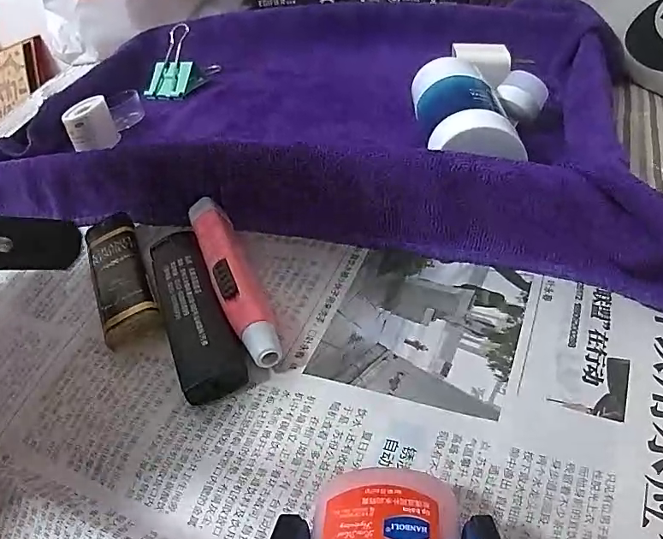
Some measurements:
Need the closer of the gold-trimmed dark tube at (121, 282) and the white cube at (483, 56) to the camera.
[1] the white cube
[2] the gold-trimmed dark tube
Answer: [2] the gold-trimmed dark tube
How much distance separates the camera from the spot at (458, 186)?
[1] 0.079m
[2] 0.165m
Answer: [2] 0.165m
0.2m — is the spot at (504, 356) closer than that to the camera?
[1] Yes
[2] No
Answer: [1] Yes
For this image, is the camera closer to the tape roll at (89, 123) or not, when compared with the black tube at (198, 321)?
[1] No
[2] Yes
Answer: [1] No
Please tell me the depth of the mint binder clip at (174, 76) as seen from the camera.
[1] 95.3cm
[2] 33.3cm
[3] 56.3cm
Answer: [2] 33.3cm
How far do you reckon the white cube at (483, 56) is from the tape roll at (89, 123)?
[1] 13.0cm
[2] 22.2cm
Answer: [2] 22.2cm
